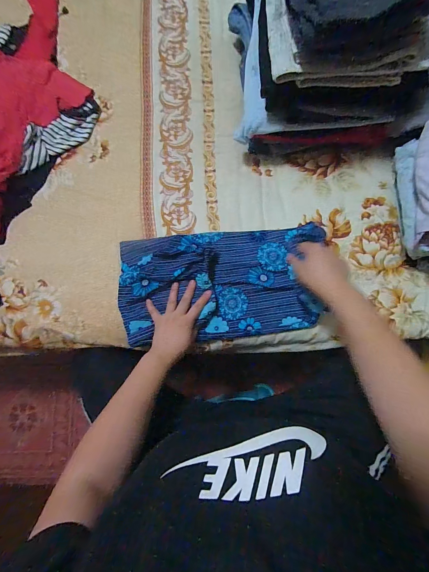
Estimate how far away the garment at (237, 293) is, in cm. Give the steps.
Edge pixels: (120, 261), (325, 241)
Real size ~ 41.0 cm
Size in pixels = sqrt((325 - 120)**2 + (261 - 241)**2) = 206 px
Focal length ~ 260 px
Distance from the camera = focal length * real size / size in pixels = 260 * 41.0 / 206 = 51.7 cm
